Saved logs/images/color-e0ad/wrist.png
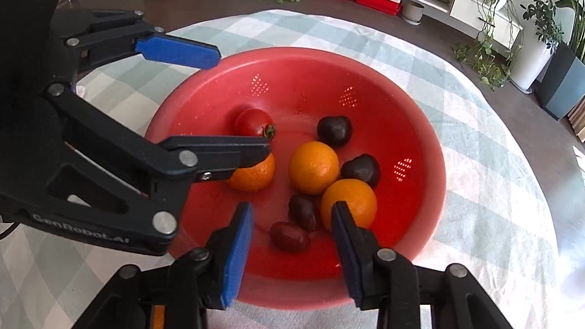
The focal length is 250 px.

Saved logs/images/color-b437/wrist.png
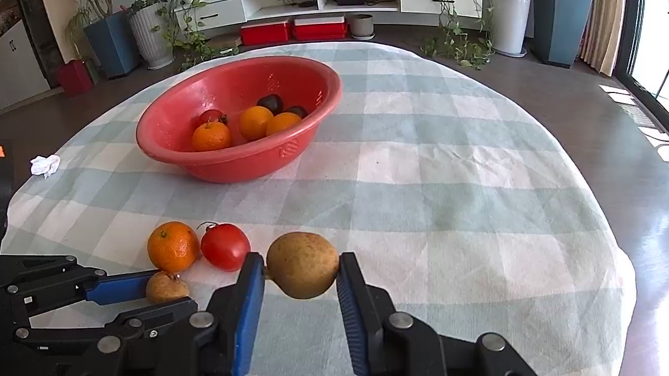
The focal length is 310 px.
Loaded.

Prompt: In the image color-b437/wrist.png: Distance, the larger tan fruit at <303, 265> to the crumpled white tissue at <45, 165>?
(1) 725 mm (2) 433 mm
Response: 2

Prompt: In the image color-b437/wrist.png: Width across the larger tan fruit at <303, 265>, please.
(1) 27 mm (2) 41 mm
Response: 1

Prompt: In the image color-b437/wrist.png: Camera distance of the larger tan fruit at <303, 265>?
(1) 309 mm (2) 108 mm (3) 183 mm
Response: 2

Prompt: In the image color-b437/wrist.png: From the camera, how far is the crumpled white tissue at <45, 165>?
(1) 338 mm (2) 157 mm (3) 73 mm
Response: 1

